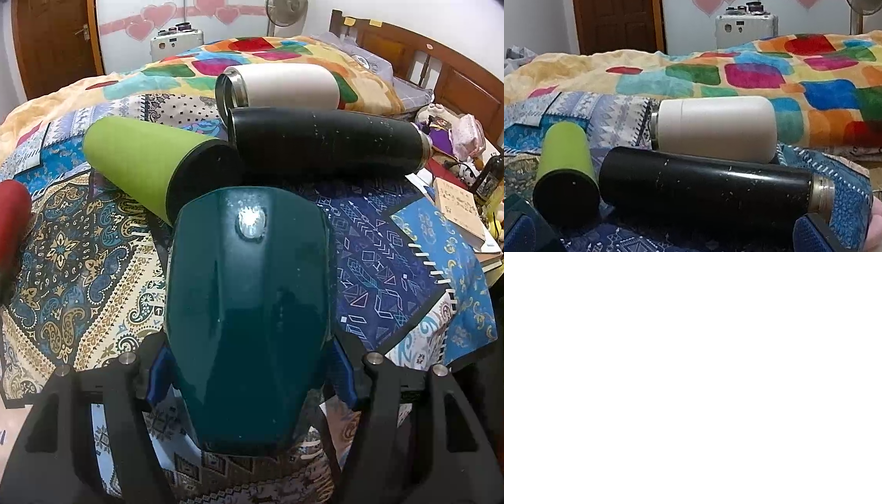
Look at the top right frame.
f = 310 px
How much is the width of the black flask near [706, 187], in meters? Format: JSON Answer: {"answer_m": 0.05}
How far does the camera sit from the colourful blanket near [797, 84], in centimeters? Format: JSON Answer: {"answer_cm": 76}
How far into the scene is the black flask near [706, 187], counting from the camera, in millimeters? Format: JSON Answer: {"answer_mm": 243}
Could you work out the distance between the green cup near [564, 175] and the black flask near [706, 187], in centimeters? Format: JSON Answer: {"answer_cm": 13}
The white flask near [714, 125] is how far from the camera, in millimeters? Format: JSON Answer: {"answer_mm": 330}
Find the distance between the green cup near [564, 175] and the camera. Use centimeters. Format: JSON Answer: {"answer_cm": 27}
